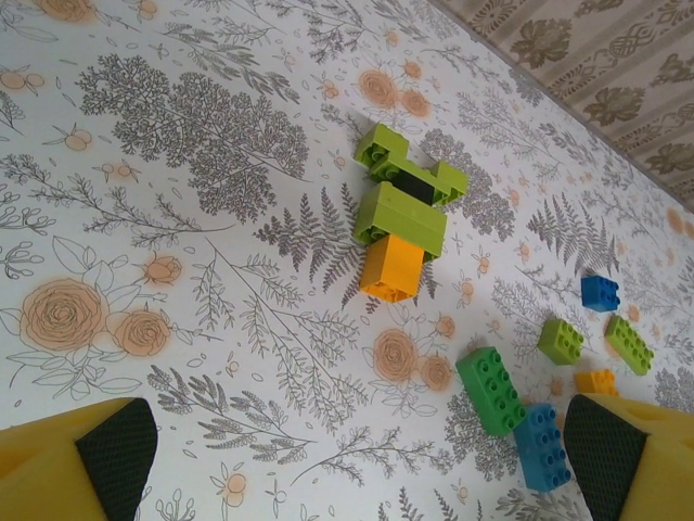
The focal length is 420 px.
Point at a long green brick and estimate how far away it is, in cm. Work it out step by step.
Position in the image: (490, 390)
Opposite edges: (473, 351), (510, 433)
Apparent size = √((510 - 473)² + (433 - 351)²) = 90 px
Real size ≈ 6.8 cm
Distance = focal length · real size / apparent size = 420 · 6.8 / 90 = 31.7 cm
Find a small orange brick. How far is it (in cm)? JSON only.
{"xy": [392, 267], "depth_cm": 30.3}
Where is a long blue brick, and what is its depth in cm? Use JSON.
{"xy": [540, 445], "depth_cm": 34.1}
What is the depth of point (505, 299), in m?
0.395
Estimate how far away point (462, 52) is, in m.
0.462
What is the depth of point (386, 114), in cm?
38.4
